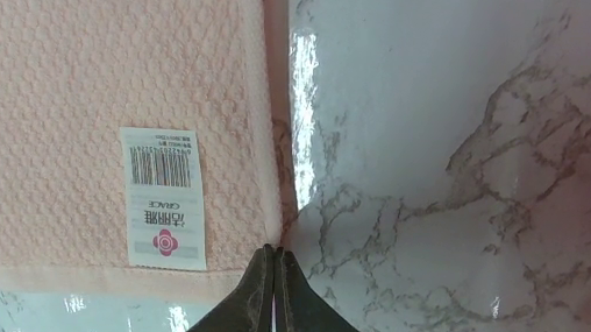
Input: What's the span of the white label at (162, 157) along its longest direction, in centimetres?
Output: 5.0 cm
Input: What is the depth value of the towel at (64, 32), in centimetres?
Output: 14.9 cm
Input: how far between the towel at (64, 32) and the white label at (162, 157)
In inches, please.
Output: 2.1 in
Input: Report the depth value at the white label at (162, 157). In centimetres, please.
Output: 15.1 cm
